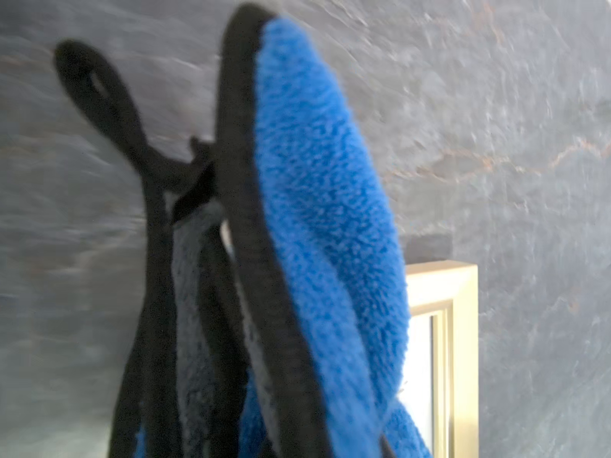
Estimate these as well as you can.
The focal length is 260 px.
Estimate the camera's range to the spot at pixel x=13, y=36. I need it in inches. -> The spot at pixel x=13, y=36 lies at roughly 3.1 in from the camera.
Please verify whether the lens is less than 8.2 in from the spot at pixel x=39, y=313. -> yes
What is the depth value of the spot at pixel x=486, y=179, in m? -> The spot at pixel x=486, y=179 lies at roughly 0.176 m from the camera.
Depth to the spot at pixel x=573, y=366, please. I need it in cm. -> The camera is separated from the spot at pixel x=573, y=366 by 24.0 cm.
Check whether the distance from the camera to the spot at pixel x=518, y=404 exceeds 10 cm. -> yes
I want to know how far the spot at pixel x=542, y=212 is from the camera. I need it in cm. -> Relative to the camera, the spot at pixel x=542, y=212 sits at a depth of 20.9 cm.
